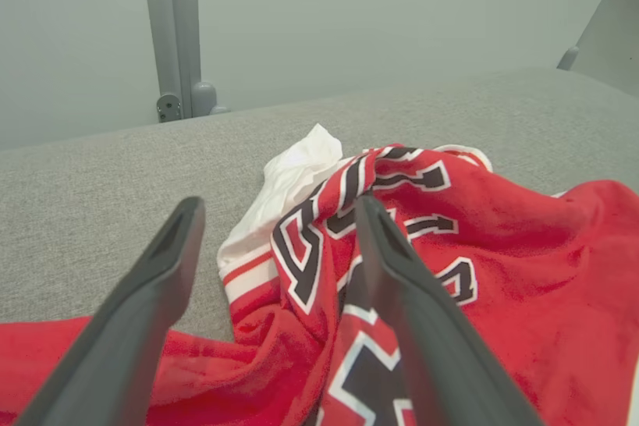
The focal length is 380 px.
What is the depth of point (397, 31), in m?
0.70
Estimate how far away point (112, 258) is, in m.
0.20
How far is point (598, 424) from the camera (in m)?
0.13
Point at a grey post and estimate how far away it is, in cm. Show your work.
Position in the image: (175, 14)
Edges: (150, 21), (198, 15)
Apparent span = √((198 - 150)² + (21 - 15)²) = 48 px
Real span ≈ 6.9 cm
Distance = focal length × real span / apparent span = 380 × 6.9 / 48 = 54.6 cm
